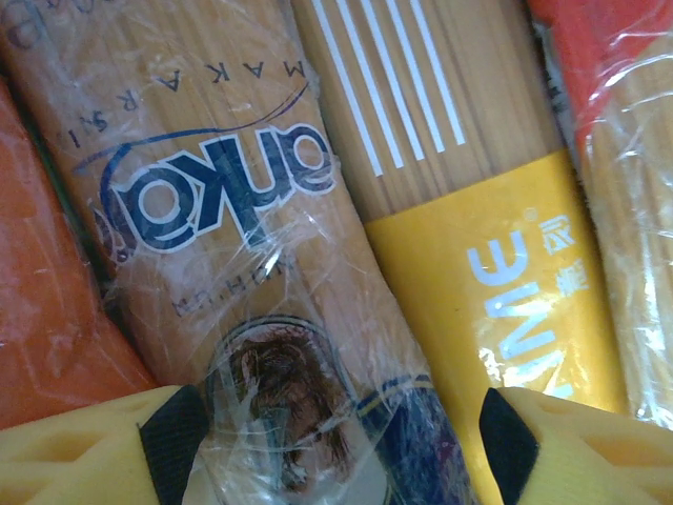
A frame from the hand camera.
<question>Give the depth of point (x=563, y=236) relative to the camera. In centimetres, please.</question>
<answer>10.9</answer>
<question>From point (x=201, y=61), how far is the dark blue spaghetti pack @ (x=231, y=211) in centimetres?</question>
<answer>3.1</answer>
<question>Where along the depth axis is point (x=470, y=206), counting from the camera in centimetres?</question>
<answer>10.5</answer>
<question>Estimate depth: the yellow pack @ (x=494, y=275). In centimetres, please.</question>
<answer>10.7</answer>
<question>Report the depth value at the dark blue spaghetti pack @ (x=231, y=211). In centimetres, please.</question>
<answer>8.5</answer>
